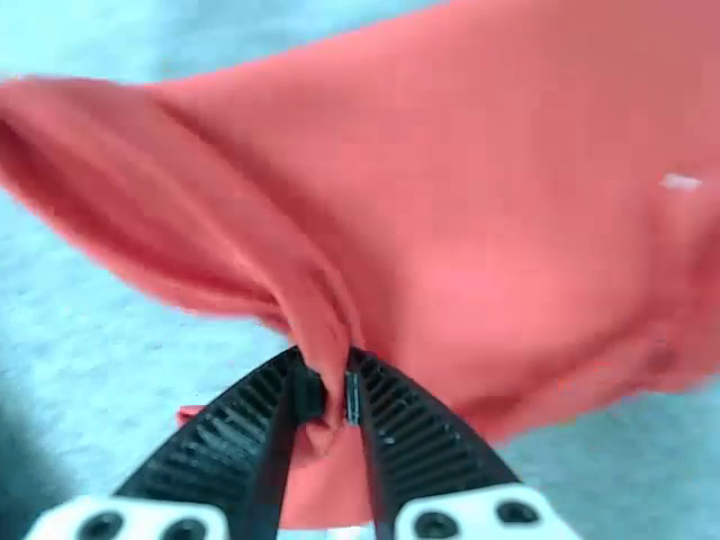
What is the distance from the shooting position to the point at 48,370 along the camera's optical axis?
0.18 meters

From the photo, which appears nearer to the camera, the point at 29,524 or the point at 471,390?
the point at 471,390

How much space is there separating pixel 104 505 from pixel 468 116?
130mm

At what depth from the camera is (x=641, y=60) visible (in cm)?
14.7

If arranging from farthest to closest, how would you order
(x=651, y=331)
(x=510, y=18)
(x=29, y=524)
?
(x=29, y=524) → (x=651, y=331) → (x=510, y=18)

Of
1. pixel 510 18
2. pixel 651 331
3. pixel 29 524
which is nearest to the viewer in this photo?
pixel 510 18

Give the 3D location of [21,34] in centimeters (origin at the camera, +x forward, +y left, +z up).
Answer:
(15.4, 9.8, 6.9)

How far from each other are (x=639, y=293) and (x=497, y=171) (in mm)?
59

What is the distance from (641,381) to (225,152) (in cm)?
14.9

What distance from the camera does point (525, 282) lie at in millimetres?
161

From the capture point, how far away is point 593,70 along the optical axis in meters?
0.15

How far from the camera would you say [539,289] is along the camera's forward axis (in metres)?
0.16

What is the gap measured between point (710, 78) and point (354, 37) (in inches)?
4.06

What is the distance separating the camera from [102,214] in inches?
5.66

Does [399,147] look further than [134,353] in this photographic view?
No

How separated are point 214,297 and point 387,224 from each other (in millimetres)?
57

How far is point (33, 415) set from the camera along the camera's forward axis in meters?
0.18

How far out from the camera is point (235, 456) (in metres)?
0.09

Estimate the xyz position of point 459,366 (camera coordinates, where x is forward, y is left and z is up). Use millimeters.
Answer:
(168, -36, -33)

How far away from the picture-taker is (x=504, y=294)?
0.533 feet

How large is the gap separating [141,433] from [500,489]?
0.489 ft

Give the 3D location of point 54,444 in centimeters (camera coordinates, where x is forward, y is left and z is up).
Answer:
(18.8, 10.7, -6.6)

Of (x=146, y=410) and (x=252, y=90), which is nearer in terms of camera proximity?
(x=252, y=90)
